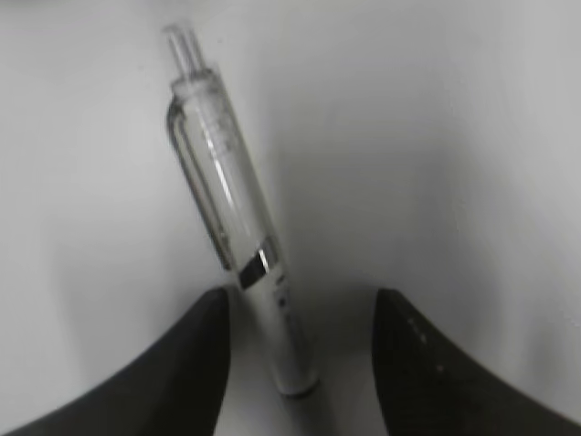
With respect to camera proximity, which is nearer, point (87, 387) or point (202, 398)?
point (202, 398)

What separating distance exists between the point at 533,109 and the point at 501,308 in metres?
0.053

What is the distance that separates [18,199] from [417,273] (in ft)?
0.350

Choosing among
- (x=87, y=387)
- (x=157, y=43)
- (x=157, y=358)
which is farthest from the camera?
(x=87, y=387)

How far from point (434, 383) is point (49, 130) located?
0.342 ft

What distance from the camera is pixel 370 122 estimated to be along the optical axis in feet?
0.364

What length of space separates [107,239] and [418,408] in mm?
86

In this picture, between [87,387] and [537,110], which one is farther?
[87,387]

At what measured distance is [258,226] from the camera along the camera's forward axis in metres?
0.112

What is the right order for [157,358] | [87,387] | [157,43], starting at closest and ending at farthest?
[157,358], [157,43], [87,387]

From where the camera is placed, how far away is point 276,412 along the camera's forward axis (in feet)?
0.436

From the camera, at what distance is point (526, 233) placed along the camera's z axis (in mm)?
118

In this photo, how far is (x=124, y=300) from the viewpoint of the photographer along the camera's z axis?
125 mm

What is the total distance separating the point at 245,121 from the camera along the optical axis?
0.366 ft

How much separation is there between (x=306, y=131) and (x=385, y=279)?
4.5 centimetres

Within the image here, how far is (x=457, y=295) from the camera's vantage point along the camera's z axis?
123 millimetres

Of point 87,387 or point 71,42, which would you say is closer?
point 71,42

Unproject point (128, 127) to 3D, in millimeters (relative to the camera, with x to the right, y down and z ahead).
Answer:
(-41, -23, 112)

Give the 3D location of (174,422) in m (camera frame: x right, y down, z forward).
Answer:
(-0.019, 0.033, 0.075)

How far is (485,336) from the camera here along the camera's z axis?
0.126 metres

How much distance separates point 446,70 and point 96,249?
10.0 cm

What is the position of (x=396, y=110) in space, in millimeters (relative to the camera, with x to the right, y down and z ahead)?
(26, -27, 110)

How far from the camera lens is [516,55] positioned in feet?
0.349
